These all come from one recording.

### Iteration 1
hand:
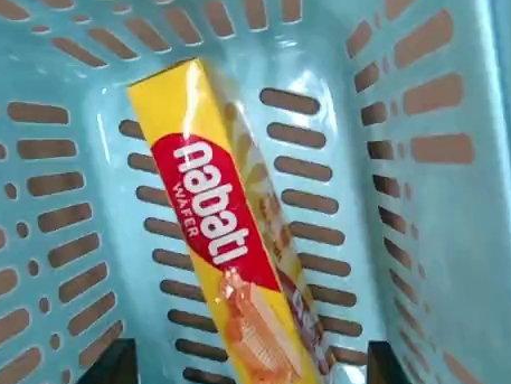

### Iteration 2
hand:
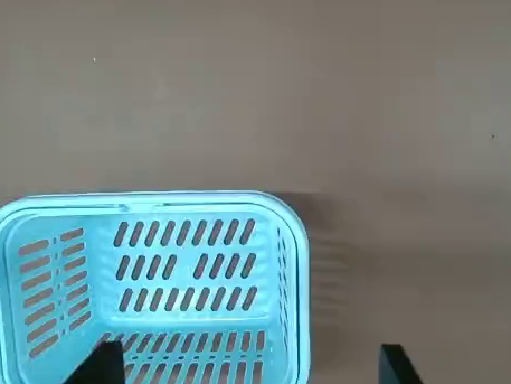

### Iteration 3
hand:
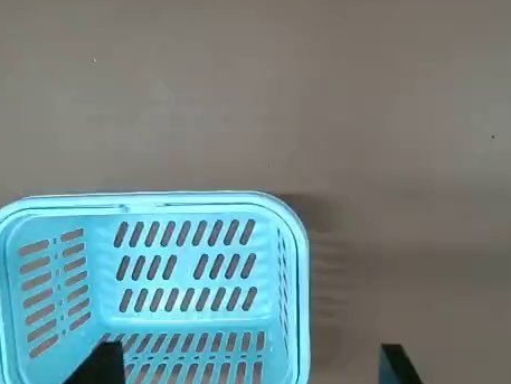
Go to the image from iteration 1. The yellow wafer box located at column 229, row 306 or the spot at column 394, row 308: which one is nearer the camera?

yellow wafer box located at column 229, row 306

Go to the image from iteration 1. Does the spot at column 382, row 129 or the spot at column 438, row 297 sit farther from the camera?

spot at column 382, row 129

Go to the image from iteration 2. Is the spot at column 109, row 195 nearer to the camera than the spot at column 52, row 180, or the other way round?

spot at column 109, row 195

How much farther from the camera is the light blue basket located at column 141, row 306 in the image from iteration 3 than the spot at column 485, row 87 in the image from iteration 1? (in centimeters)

49.7

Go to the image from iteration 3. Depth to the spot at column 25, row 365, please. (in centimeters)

46.5

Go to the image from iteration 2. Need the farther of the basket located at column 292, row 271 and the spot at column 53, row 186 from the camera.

spot at column 53, row 186

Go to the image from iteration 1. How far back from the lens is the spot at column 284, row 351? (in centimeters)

19.7

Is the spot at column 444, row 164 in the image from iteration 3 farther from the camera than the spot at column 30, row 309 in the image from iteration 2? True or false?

True

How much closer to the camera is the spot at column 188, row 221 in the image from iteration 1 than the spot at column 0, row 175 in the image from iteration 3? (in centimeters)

41.8

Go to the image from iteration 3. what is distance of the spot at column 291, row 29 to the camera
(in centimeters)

56.6

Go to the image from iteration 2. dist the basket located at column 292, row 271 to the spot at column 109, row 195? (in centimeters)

19.2

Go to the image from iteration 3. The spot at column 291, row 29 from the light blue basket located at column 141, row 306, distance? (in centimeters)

42.9

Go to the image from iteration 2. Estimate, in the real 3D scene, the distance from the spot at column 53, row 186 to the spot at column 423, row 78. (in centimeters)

51.6

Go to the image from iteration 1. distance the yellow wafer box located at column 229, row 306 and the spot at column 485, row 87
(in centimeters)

13.6

